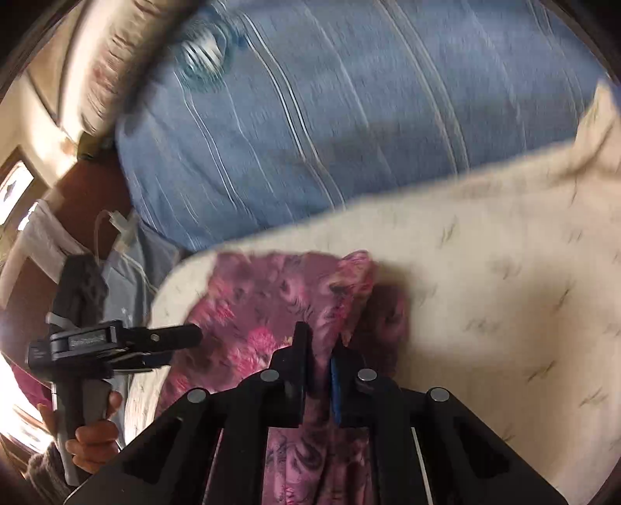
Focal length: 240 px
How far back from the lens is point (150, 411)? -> Approx. 11.1 inches
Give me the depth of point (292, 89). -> Approx. 9.0 inches
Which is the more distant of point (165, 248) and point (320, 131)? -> Point (165, 248)
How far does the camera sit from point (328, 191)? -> Approx. 11.4 inches
